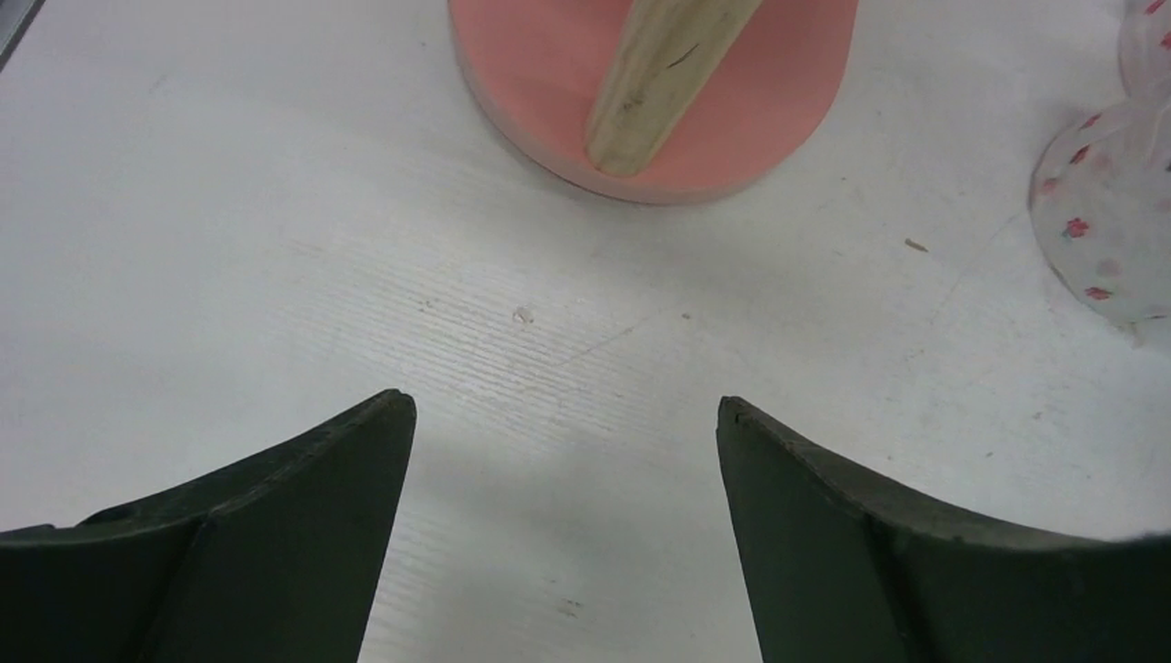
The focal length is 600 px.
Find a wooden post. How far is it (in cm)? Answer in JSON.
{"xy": [681, 33], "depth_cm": 15.3}
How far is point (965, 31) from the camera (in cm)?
31.3
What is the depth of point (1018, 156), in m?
0.306
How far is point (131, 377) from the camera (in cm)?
22.7
